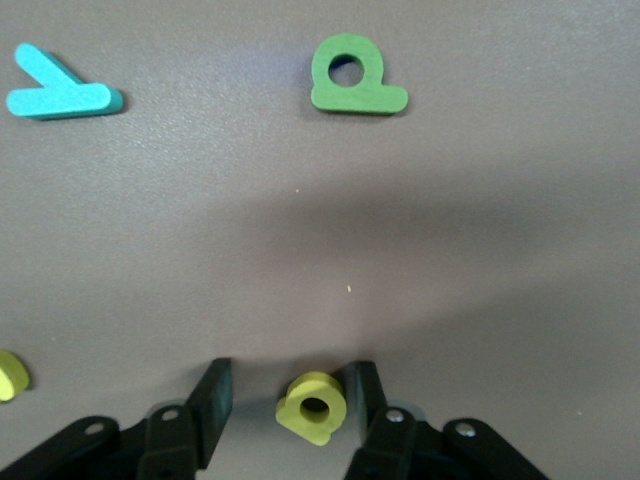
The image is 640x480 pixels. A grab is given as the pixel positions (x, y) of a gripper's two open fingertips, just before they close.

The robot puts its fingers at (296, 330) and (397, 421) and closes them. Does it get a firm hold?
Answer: No

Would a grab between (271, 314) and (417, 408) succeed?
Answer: No

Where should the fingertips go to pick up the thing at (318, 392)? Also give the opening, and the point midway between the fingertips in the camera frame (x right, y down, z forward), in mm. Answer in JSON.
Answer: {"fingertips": [[270, 432], [360, 377]], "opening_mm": 44, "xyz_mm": [-3, 65, 153]}

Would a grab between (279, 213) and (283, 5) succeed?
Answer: No

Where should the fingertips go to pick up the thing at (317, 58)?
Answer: [[355, 146], [360, 4]]

